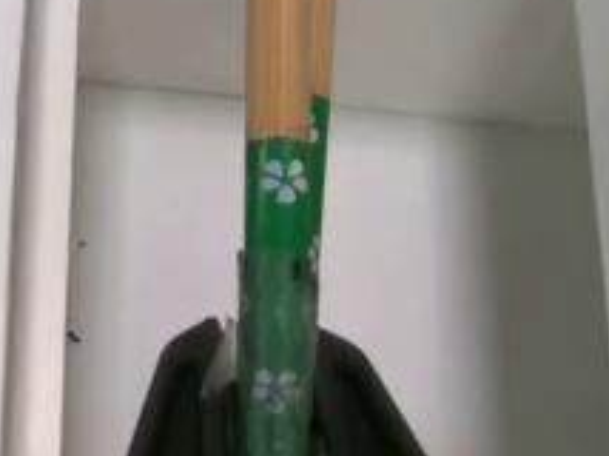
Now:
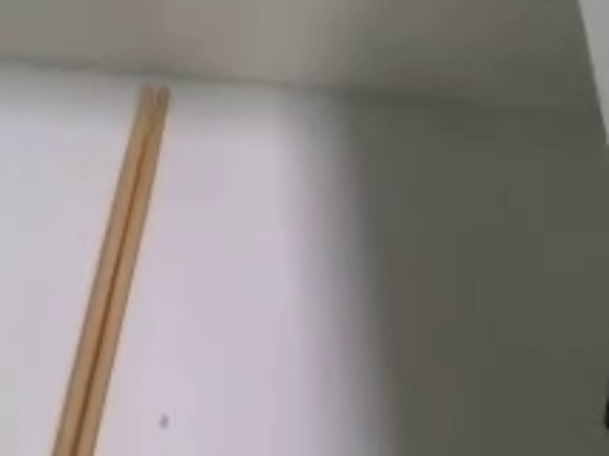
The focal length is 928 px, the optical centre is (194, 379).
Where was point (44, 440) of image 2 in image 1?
hidden
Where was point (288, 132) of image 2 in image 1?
[428, 151]
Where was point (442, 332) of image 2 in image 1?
[534, 298]
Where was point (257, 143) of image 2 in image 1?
[405, 158]
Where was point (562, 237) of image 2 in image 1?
out of view
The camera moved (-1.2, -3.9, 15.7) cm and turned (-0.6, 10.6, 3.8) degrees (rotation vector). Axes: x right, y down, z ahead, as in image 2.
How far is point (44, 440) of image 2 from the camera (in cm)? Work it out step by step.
Same point in image 1: hidden, so can't triangulate
Depth by eye ≈ 30.3 cm
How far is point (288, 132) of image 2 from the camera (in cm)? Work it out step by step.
Same point in image 1: (428, 151)
Lens distortion: small
Corrected for the turn = (428, 151) rotated by (0.6, -10.6, -3.8) degrees = (237, 138)
Disparity in x = 237 − 288 = -51 px
Pixels from centre = 237 − 194 = 43 px
Depth = (focal length × move right − pixels from centre × move ahead) ÷ disparity = (928 × (-1.2) − 43 × 15.7) ÷ (-51) = (-1113.6 − 675.1) ÷ (-51) = -1788.7 ÷ (-51) = 35.1 cm
